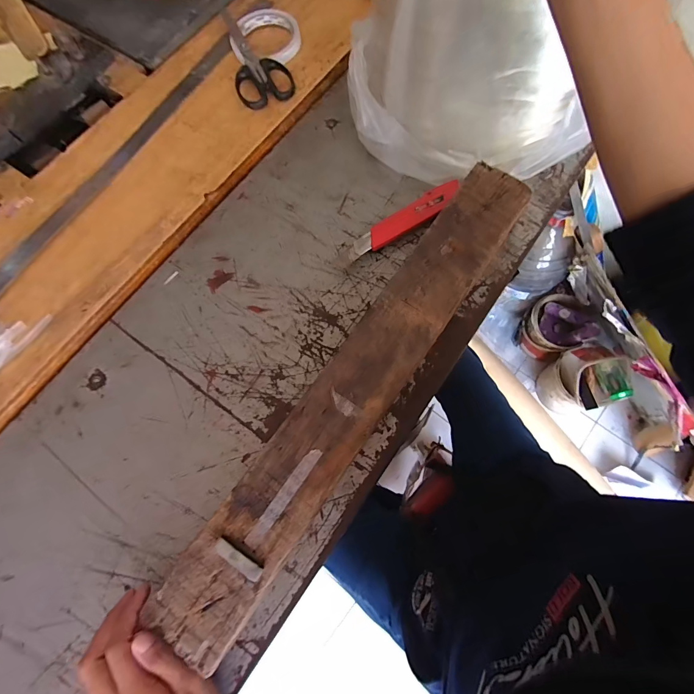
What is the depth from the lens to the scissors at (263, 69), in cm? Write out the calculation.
Opposite edges: (257, 24), (257, 110)
Actual size across the view ~ 11.9 cm
Size in pixels = 110 - 24 = 86 px
Focal length ~ 350 px
Distance from the camera = focal length * actual size / size in pixels = 350 * 11.9 / 86 = 48.4 cm
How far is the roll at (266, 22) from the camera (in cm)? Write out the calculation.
Opposite edges: (230, 40), (301, 40)
Actual size across the view ~ 10.1 cm
Size in pixels = 301 - 230 = 71 px
Distance from the camera = focal length * actual size / size in pixels = 350 * 10.1 / 71 = 49.8 cm
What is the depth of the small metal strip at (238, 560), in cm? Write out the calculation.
Opposite edges: (215, 542), (260, 578)
Actual size across the view ~ 4.5 cm
Size in pixels = sqrt((260 - 215)**2 + (578 - 542)**2) = 58 px
Distance from the camera = focal length * actual size / size in pixels = 350 * 4.5 / 58 = 27.2 cm
